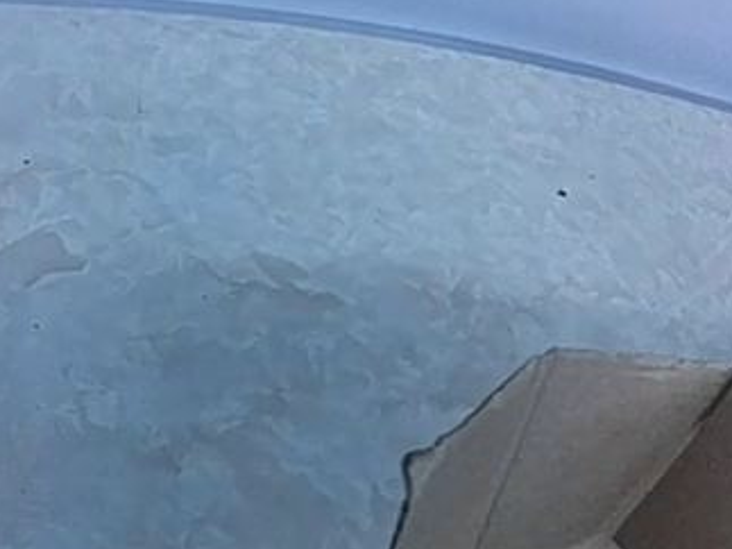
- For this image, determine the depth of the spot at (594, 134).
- That's 57 centimeters.
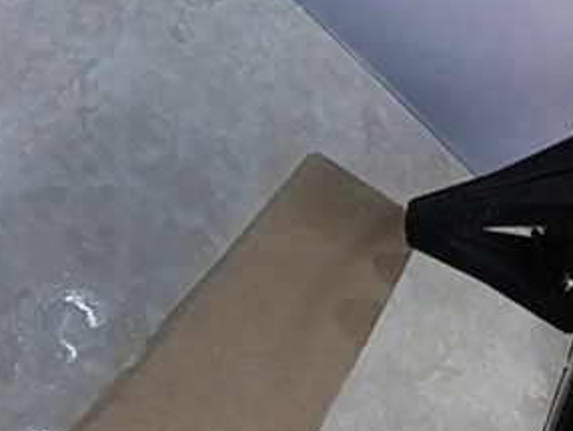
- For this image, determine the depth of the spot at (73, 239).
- That's 44 centimeters.
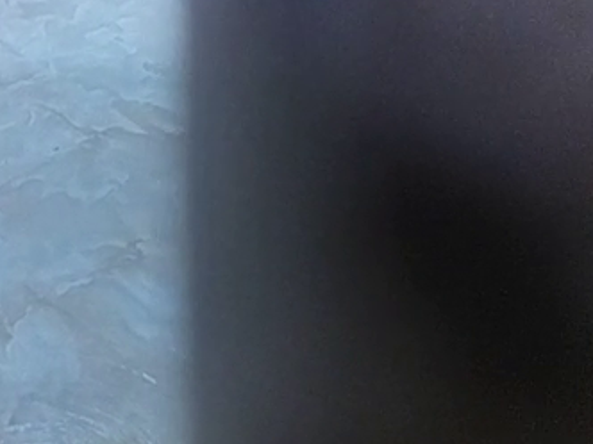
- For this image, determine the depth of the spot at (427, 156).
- That's 27 centimeters.
